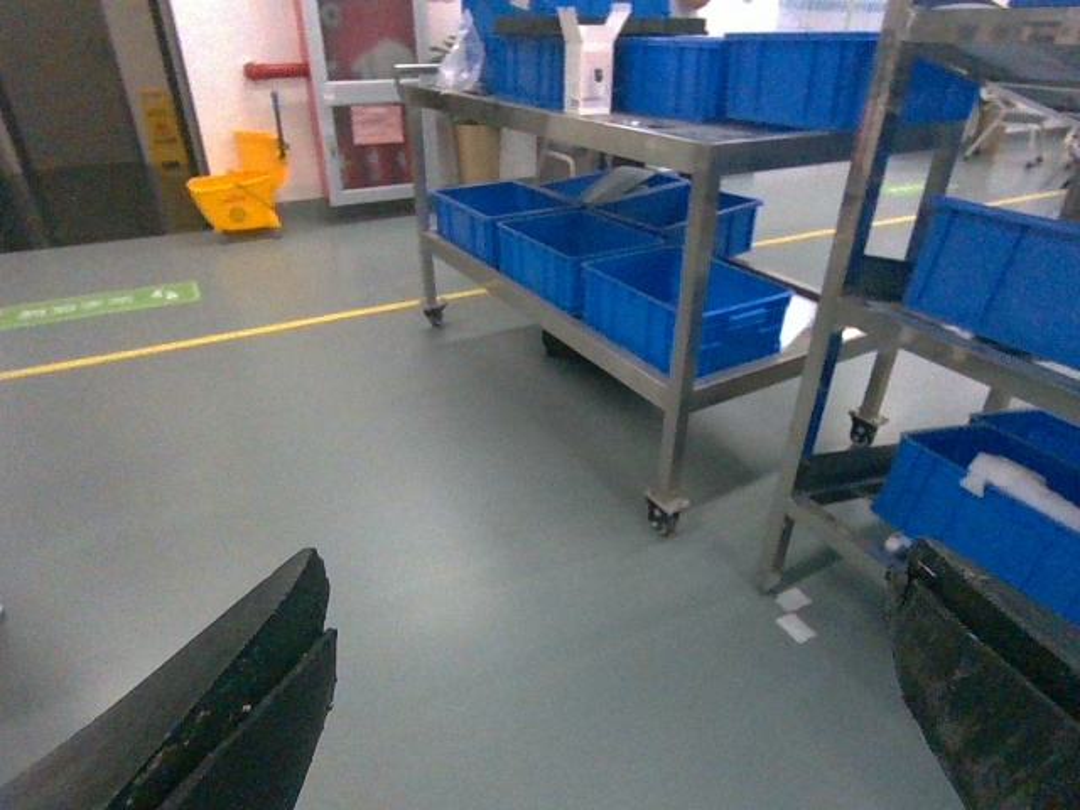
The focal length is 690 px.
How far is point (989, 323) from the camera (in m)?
0.978
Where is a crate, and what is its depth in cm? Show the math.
Location: (996, 269)
Endpoints: (990, 338), (1023, 214)
Size in the image = √((1023 - 990)² + (338 - 214)²) = 128 px
Real size ≈ 17.1 cm
Distance from the camera = focal length · real size / size in the image = 690 · 17.1 / 128 = 92.2 cm
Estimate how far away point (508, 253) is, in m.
2.040
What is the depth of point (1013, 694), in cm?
7.6
